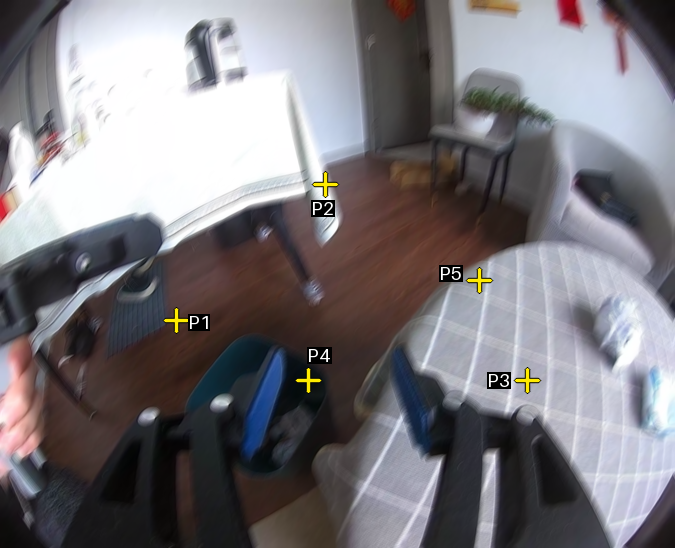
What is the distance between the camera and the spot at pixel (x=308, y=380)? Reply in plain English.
Around 49.8 cm.
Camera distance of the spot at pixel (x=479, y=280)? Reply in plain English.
The camera is 20.1 cm from the spot at pixel (x=479, y=280).
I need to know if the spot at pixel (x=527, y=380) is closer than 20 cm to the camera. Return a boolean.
true
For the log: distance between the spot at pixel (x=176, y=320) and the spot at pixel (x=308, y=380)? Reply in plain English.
approx 72.8 cm
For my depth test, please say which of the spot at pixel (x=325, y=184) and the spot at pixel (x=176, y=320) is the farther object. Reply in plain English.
I'd go with the spot at pixel (x=176, y=320).
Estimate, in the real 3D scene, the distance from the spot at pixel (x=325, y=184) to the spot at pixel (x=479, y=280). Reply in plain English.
roughly 45.9 cm
